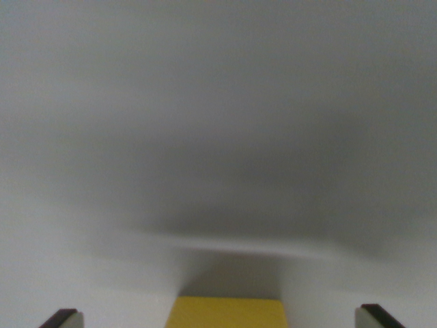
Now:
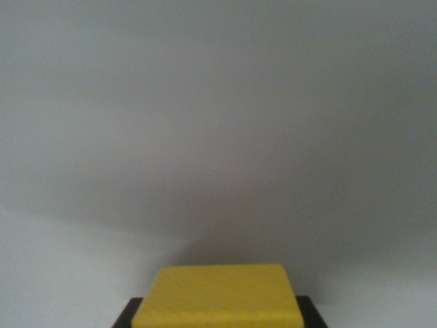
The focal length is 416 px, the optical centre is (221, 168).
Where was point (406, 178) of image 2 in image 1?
[367, 226]
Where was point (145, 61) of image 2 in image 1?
[137, 121]
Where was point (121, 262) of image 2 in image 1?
[115, 299]
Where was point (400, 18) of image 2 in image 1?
[361, 86]
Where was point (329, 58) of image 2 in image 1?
[299, 121]
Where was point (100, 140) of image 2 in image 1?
[97, 190]
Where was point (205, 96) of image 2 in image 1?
[190, 152]
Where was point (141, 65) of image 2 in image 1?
[133, 125]
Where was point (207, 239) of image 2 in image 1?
[192, 278]
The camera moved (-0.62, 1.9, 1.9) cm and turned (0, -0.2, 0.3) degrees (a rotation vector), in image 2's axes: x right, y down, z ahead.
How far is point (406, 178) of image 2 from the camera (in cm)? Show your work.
In image 1: (367, 226)
Lens distortion: small
With the camera's turn undone = (367, 226) rotated by (0, 0.2, -0.3) degrees = (369, 225)
Disparity in y = 225 − 178 = 47 px
Pixels from centre = 225 − 168 = 57 px
Depth = (focal length × move down − pixels from centre × move ahead) / disparity = (416 × 1.9 − 57 × 1.9) / 47 = (790.4 − 108.3) / 47 = 682.1 / 47 = 14.5 cm
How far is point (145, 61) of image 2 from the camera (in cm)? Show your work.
In image 1: (137, 121)
Lens distortion: small
With the camera's turn undone = (137, 121) rotated by (0, 0.2, -0.3) degrees = (138, 121)
Disparity in y = 121 − 61 = 60 px
Pixels from centre = 121 − 168 = -47 px
Depth = (focal length × move down − pixels from centre × move ahead) / disparity = (416 × 1.9 − (-47) × 1.9) / 60 = (790.4 − (-89.3)) / 60 = 879.7 / 60 = 14.7 cm
